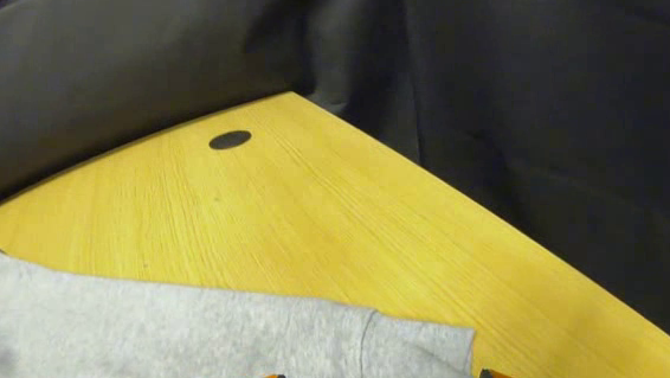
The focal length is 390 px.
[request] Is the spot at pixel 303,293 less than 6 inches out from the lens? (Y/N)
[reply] N
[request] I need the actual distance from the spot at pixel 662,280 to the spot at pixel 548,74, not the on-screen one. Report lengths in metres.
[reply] Roughly 0.407 metres.
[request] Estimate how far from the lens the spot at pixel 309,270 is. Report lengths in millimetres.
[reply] The camera is 245 millimetres from the spot at pixel 309,270.
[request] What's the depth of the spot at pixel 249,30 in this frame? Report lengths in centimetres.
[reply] That's 52.2 centimetres.
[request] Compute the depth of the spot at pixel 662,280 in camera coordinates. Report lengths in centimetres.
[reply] Its depth is about 41.1 centimetres.
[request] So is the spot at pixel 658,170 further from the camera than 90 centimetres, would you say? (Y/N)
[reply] N
